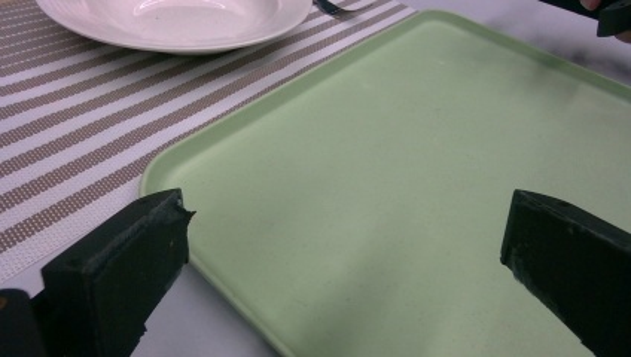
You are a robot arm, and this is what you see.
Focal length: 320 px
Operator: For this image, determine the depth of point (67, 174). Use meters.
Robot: 0.177
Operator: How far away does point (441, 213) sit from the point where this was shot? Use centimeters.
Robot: 19.3
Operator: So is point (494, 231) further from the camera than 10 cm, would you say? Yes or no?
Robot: yes
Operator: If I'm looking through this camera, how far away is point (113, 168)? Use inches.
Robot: 7.2
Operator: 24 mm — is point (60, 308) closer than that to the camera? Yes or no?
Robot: no
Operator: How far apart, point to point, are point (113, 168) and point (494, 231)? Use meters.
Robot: 0.224
